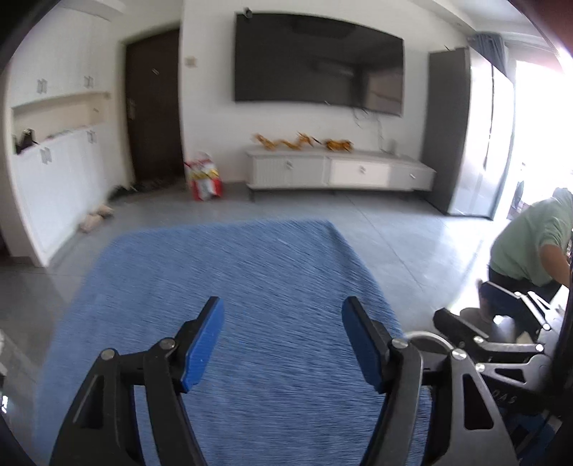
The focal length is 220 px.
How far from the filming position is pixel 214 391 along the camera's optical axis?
0.205m

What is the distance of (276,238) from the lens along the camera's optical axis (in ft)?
1.529

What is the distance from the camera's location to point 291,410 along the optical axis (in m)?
0.191

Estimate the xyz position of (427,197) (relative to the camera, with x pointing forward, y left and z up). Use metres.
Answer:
(1.900, -1.490, 0.455)

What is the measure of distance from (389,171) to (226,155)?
4.721 feet

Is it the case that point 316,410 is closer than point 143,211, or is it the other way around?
point 316,410

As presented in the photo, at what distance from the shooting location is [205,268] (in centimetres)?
38.5

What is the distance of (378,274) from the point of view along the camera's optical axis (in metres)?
1.044

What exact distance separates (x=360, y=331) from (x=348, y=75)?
2.045 metres

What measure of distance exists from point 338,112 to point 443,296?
1.641 m

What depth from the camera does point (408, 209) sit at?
68.15 inches

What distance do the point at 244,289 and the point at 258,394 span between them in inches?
6.88

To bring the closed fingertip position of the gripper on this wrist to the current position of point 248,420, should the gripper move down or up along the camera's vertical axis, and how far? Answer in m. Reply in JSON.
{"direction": "down", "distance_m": 0.160}

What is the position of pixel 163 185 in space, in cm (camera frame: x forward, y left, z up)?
(210.3, 131.6, 61.5)

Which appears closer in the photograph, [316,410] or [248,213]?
[316,410]

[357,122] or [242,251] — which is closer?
[242,251]

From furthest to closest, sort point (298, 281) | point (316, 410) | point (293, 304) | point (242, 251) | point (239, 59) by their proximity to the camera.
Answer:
1. point (239, 59)
2. point (242, 251)
3. point (298, 281)
4. point (293, 304)
5. point (316, 410)

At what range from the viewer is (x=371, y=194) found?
195.5 cm

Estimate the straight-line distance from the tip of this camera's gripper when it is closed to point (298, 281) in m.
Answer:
0.236

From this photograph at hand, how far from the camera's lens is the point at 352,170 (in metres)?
1.670

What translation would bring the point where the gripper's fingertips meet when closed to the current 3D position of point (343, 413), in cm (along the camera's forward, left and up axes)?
(5.4, -6.8, -15.7)

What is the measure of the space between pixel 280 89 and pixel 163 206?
1404 mm

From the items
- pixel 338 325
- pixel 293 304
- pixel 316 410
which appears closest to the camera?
pixel 316 410

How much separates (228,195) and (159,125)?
53.83 inches

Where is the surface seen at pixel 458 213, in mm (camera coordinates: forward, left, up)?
(1648, -1725, 280)

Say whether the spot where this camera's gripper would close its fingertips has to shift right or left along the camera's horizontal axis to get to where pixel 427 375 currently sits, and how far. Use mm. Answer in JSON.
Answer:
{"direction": "right", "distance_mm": 57}

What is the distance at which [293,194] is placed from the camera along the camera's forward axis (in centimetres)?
187.4
